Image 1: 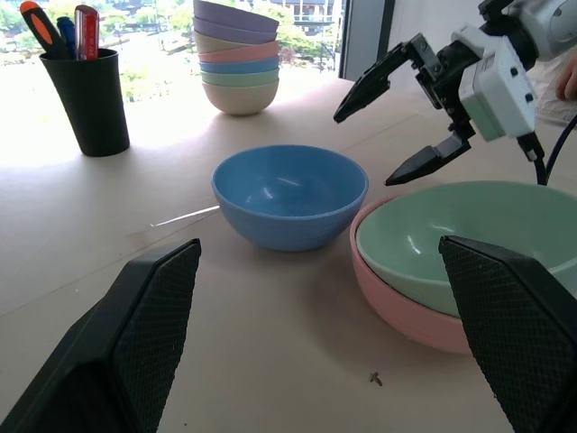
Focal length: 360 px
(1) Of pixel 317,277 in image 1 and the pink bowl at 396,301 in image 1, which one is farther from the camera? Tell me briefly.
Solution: I'd go with pixel 317,277 in image 1.
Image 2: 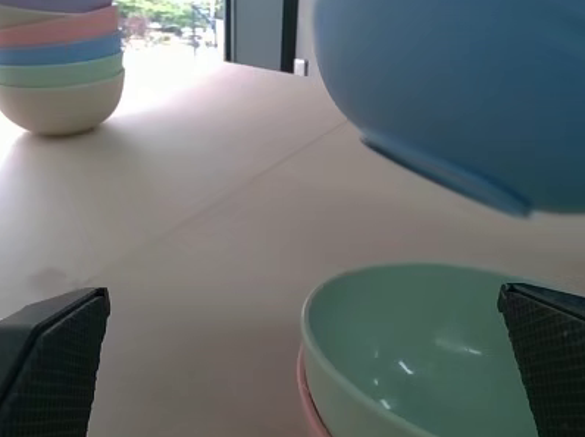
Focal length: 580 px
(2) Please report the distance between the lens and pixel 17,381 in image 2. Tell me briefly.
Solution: Roughly 6.3 cm from the viewpoint.
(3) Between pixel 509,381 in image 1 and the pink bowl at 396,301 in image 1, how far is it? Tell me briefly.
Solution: Close to 12.5 cm.
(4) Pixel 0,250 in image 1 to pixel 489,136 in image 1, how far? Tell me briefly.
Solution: roughly 39.2 cm
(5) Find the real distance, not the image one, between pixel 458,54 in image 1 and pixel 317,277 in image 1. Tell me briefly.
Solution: The distance is about 19.1 cm.
